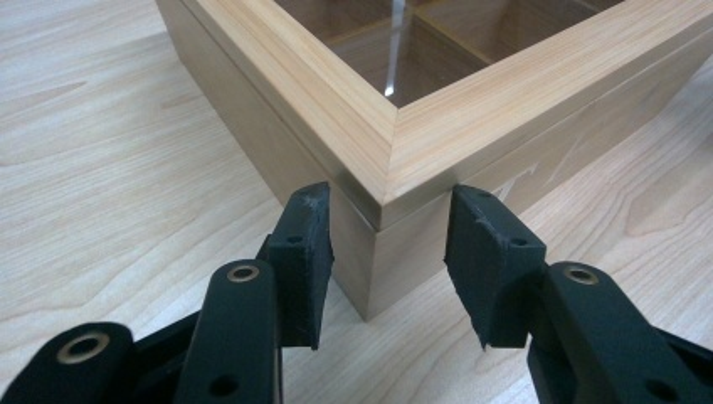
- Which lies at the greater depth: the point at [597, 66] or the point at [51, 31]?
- the point at [51, 31]
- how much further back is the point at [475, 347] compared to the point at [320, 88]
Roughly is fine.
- 49 mm
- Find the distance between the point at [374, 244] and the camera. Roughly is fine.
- 90 mm
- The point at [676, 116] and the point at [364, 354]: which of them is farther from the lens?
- the point at [676, 116]
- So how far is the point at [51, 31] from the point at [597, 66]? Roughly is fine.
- 359 mm
